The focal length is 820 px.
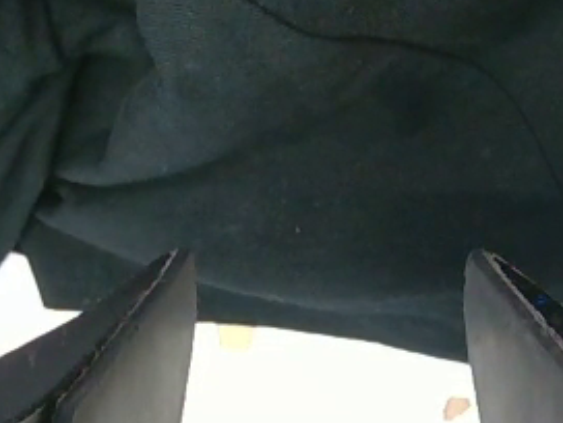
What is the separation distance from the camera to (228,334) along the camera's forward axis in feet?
0.77

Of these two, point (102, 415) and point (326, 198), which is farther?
point (326, 198)

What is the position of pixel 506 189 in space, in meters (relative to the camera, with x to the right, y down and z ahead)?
(0.046, -0.004, 0.165)

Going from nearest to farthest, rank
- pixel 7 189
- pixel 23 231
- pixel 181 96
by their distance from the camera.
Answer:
pixel 181 96, pixel 7 189, pixel 23 231

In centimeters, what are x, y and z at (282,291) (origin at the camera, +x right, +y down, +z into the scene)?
(0.0, 1.9, 19.5)

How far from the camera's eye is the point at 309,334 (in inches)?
8.76

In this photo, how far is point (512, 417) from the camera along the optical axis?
116 mm

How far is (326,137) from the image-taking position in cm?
17.1

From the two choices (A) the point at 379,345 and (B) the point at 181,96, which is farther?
(A) the point at 379,345

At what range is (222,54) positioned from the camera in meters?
0.15

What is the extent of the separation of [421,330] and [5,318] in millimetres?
143

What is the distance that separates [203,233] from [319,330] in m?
0.04

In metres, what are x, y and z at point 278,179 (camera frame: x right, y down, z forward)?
(-0.001, -0.007, 0.183)

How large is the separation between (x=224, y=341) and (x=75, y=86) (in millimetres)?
86

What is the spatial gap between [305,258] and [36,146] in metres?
0.07

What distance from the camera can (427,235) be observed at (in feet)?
0.58

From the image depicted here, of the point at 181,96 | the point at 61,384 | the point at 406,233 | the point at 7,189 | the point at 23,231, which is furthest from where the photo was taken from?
the point at 23,231

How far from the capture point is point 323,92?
0.15 m

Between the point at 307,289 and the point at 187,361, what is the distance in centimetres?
5.4

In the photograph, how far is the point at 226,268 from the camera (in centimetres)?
20.0

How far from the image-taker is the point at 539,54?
147 millimetres

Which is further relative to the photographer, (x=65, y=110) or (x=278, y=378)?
(x=278, y=378)
